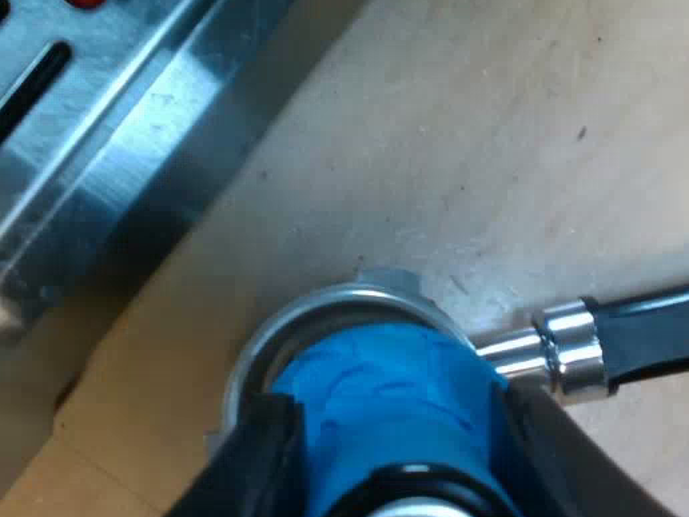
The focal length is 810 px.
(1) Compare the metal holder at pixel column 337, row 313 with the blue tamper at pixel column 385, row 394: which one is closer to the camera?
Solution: The blue tamper
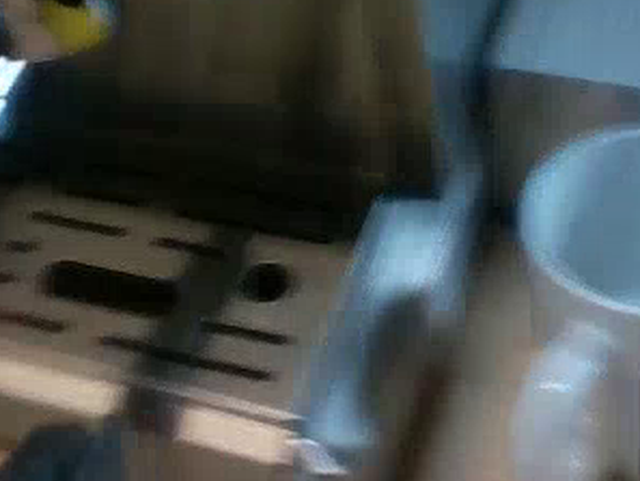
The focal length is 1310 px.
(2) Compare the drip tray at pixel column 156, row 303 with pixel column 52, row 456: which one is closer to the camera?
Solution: Pixel column 52, row 456
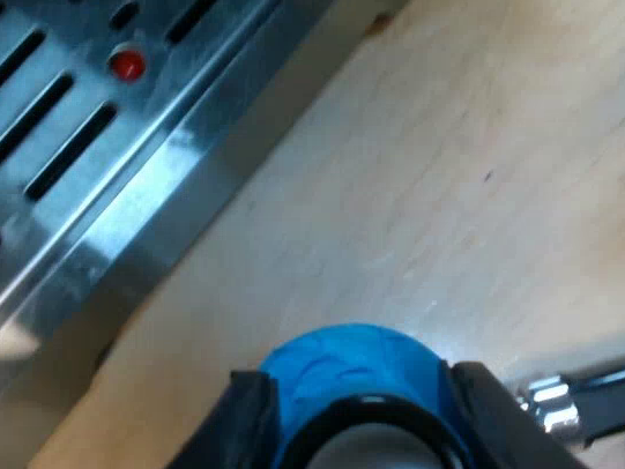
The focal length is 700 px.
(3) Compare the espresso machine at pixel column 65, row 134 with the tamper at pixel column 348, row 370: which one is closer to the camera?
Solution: The tamper
